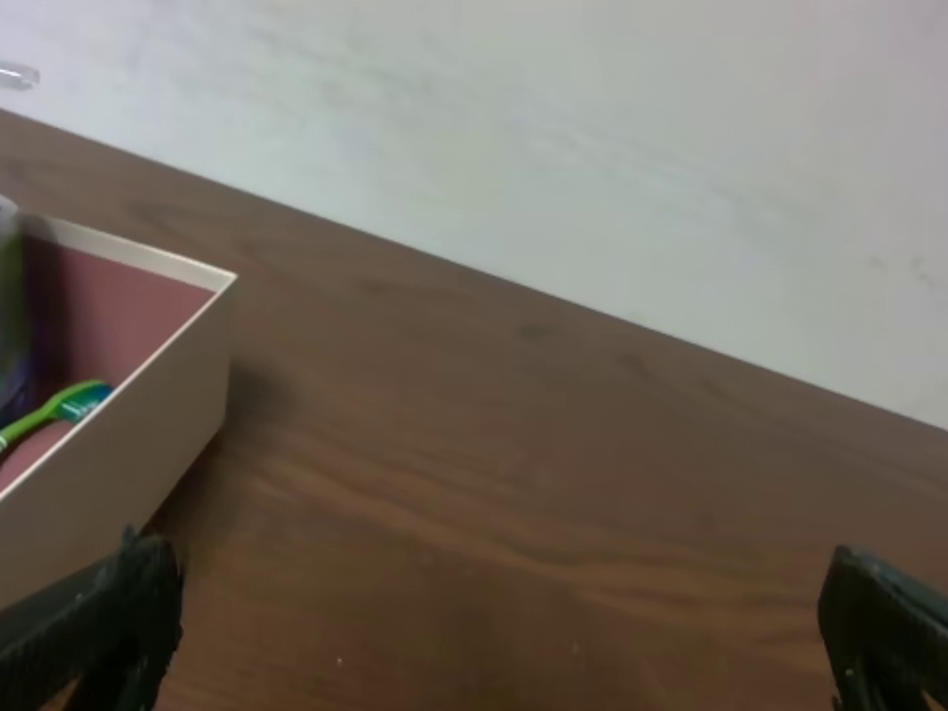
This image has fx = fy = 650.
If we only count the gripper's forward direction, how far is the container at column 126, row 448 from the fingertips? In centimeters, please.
About 12.7 cm.
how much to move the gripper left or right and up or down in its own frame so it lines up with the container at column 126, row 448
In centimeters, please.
Left: 13.7 cm and down: 5.7 cm.
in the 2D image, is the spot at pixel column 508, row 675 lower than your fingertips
Yes.
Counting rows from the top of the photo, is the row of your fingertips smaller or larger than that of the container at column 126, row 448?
Larger.
